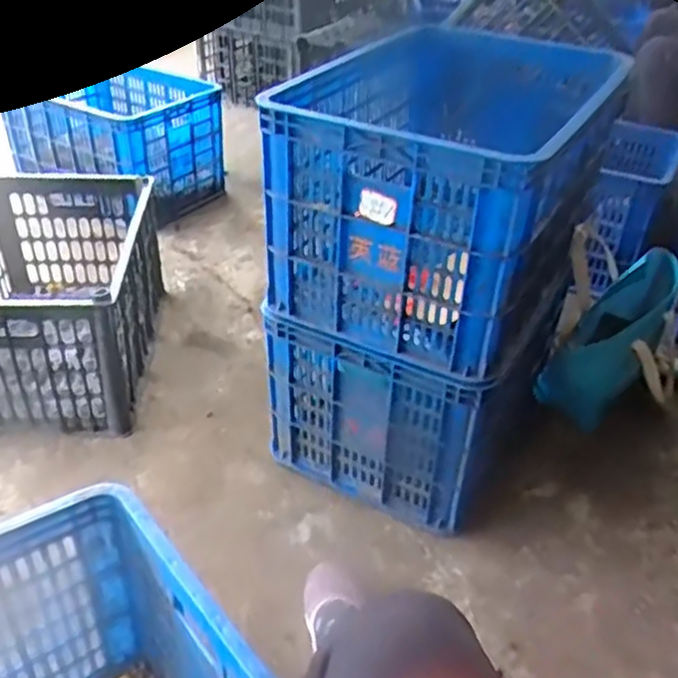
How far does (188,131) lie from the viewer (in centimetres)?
181.1

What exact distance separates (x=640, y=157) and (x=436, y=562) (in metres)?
1.114

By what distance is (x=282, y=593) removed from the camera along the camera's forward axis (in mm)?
1016

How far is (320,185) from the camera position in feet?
2.836

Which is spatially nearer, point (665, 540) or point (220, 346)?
point (665, 540)

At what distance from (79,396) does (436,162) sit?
755 millimetres

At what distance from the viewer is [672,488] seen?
3.871 feet

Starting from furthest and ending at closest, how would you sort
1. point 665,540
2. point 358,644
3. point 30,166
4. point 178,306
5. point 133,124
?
point 30,166
point 133,124
point 178,306
point 665,540
point 358,644

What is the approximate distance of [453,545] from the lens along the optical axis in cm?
111.7

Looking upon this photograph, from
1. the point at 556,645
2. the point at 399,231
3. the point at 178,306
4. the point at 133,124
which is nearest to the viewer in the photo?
the point at 399,231

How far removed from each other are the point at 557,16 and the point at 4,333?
1410 mm

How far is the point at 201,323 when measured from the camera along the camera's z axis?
1.659 meters

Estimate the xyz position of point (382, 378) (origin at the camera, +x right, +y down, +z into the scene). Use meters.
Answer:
(0.062, 0.056, 1.000)

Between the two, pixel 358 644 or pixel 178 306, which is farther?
pixel 178 306

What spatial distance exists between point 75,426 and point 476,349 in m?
0.723

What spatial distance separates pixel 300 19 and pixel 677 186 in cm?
116.0

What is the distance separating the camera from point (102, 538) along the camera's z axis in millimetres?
791

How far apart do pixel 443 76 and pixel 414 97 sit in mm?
61

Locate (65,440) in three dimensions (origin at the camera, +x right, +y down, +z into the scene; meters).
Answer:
(-0.470, 0.174, 1.212)

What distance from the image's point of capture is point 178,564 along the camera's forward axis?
683mm

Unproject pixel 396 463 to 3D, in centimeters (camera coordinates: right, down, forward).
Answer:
(9.0, 19.4, 110.3)

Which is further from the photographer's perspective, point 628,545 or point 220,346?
point 220,346

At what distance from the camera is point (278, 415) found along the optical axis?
116.4 cm
